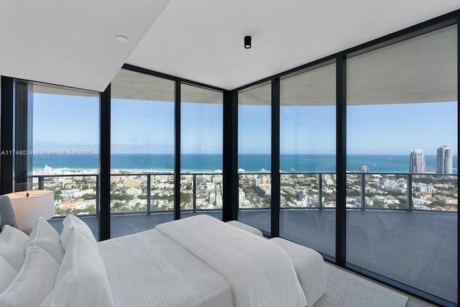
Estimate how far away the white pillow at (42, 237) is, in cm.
155.0
